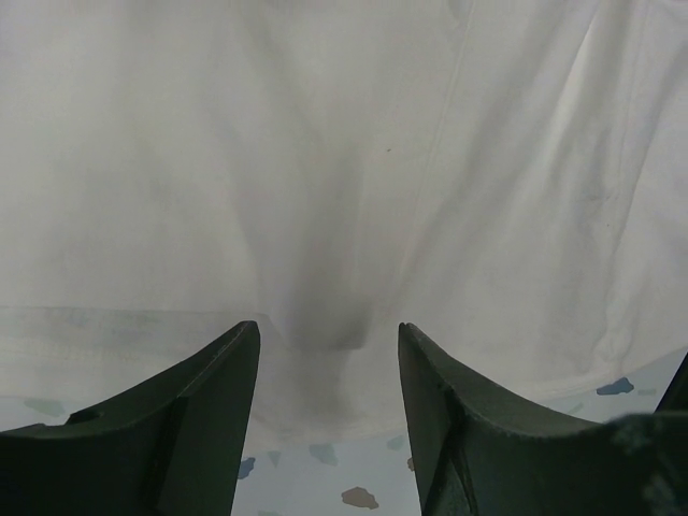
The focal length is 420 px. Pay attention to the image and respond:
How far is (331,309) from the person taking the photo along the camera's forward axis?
0.19m

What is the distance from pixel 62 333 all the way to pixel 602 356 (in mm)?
256

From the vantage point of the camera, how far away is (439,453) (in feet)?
0.28

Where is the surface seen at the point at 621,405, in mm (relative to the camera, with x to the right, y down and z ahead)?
(143, 76, 219)

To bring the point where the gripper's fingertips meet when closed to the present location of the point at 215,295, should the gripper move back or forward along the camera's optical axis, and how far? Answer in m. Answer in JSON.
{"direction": "forward", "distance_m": 0.037}

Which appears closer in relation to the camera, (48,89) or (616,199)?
(48,89)

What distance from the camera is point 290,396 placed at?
0.20 metres

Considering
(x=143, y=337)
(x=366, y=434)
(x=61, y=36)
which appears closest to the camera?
(x=61, y=36)

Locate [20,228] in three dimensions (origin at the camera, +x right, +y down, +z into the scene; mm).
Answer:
(-136, -14, 170)

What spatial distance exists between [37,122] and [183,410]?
149mm

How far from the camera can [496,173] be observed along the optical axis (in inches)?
7.28

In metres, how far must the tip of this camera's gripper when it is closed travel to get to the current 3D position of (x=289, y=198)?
0.06

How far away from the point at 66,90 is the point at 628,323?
10.72 inches

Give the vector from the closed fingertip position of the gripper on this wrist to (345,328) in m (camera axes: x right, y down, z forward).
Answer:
(0.006, 0.007, 0.046)

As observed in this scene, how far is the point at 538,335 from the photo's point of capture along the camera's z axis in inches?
8.06

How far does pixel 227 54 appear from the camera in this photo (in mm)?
164

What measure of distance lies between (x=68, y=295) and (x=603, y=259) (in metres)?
0.24

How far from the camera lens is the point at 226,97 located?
6.59 inches

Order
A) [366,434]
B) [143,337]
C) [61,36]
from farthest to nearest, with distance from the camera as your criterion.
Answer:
[366,434] > [143,337] > [61,36]

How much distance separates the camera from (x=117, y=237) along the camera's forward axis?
175 millimetres

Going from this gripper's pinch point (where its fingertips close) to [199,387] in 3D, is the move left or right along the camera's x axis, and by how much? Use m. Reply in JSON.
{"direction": "left", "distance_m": 0.024}

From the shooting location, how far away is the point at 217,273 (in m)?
0.18

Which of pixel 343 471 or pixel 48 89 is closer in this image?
pixel 48 89

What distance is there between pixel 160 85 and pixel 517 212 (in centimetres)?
16.0

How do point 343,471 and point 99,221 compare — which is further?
point 343,471

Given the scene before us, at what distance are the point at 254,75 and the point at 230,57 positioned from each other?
0.44 inches

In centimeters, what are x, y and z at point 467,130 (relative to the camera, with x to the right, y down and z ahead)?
(5.0, -5.6, 18.0)
